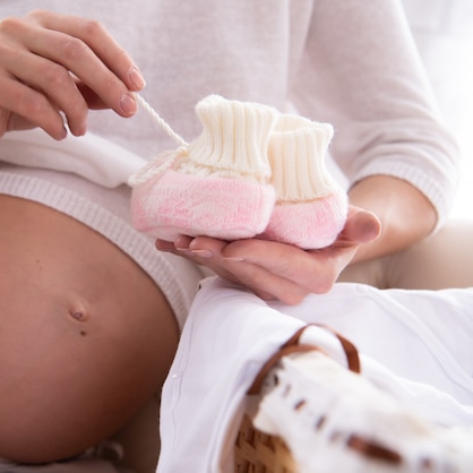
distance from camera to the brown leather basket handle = 49.5 centimetres
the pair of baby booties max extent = 13.0 centimetres
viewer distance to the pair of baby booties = 59.7 centimetres
